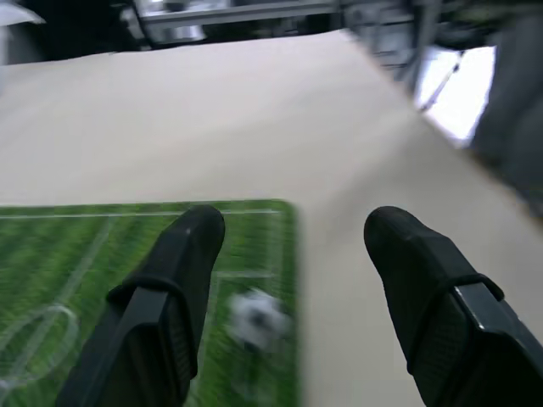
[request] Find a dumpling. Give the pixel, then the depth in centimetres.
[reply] The camera can't see the dumpling from here.
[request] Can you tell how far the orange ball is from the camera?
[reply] The camera can't see the orange ball from here.
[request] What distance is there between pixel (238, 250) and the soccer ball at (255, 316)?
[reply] In the real scene, pixel (238, 250) and the soccer ball at (255, 316) are separated by 4.7 centimetres, point to point.
